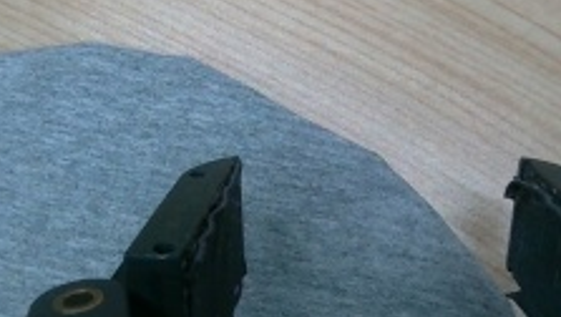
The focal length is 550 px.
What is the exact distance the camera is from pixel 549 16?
125 mm

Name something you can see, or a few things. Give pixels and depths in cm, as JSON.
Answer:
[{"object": "grey fabric", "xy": [54, 192], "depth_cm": 12.6}]

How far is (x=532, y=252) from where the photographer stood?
86 mm

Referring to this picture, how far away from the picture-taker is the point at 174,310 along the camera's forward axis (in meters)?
0.068

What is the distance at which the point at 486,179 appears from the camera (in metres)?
0.118

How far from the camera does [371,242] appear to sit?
110mm

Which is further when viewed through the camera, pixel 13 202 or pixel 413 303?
pixel 13 202

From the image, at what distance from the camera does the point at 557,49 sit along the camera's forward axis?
0.402 feet

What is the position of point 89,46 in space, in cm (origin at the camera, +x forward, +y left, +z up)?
(13.4, 4.5, 2.6)

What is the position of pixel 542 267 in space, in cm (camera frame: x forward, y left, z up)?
(8.2, -4.1, -1.7)

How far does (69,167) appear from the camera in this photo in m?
0.126

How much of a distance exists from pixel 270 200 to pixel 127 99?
0.134 feet

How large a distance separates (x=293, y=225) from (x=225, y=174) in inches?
1.17

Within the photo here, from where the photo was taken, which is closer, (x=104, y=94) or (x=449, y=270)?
(x=449, y=270)

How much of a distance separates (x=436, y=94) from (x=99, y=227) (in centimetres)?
8.1

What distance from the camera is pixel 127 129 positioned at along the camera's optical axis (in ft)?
0.413

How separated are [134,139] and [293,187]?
0.038 metres
